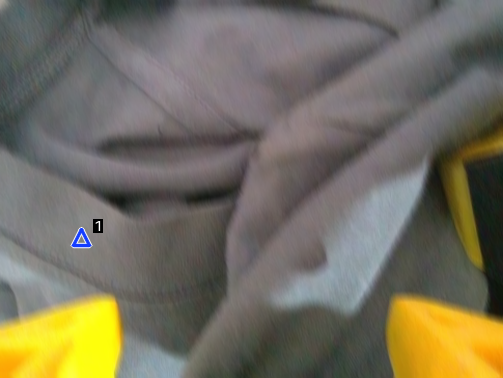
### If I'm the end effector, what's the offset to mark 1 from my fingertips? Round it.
5 cm to the left, 0 cm up and 3 cm forward, gripper frame.

